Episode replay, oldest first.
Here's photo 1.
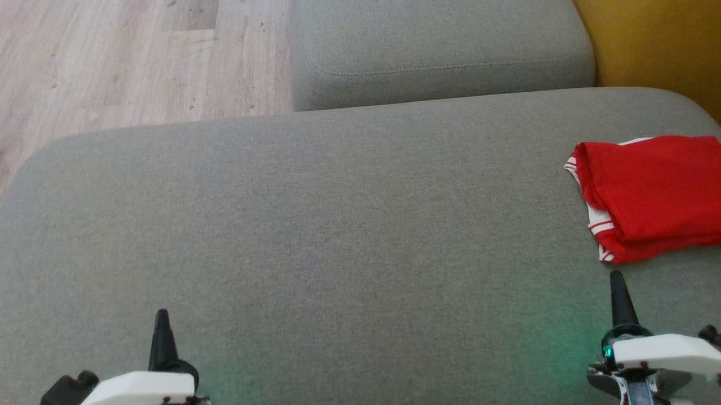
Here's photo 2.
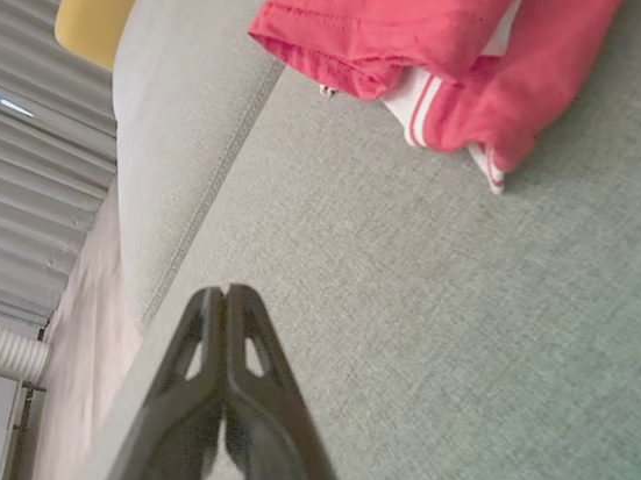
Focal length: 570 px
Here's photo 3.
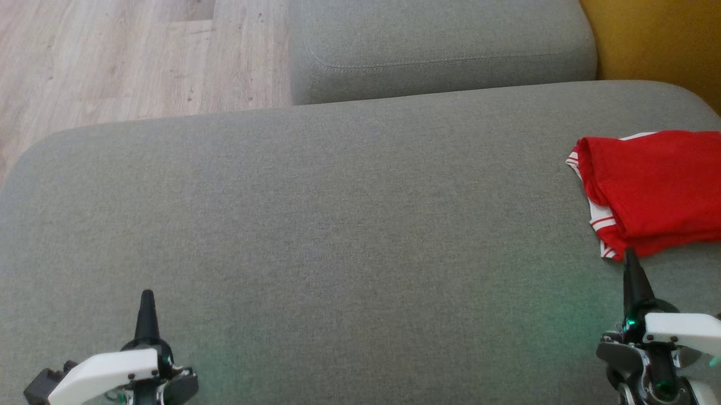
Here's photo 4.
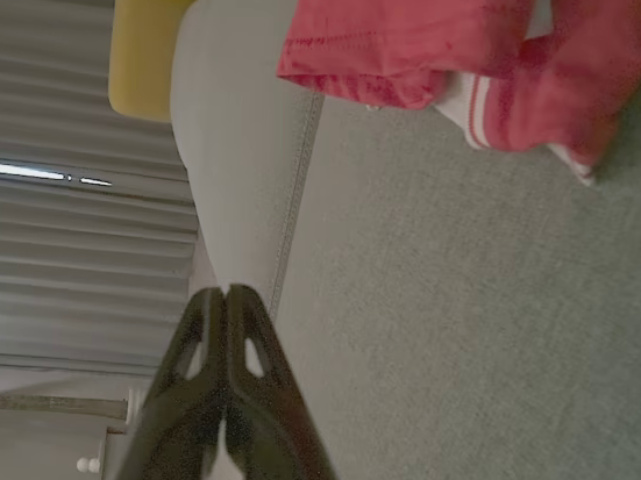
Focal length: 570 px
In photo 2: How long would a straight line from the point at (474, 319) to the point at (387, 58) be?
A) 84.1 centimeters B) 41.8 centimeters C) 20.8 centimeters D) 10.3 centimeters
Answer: D)
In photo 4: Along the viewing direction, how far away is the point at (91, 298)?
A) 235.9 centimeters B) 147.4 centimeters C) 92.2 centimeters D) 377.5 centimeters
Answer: D)
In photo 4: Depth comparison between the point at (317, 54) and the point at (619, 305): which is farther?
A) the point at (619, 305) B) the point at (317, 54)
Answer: B)
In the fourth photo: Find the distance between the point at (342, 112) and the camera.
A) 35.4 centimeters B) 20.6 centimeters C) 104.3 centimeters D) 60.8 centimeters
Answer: A)
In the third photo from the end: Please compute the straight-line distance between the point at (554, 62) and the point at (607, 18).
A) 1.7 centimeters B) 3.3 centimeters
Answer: A)
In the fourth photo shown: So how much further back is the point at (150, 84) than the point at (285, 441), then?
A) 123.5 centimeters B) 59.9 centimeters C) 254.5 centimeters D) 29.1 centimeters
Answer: C)
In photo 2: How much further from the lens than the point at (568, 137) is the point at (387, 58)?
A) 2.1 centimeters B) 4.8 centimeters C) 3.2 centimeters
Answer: B)
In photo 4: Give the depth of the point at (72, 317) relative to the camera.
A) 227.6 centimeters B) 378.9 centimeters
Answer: B)
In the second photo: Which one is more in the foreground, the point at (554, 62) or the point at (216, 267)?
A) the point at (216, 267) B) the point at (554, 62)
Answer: B)
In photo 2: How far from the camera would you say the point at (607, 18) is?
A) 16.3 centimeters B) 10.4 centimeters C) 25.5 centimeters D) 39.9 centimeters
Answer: A)
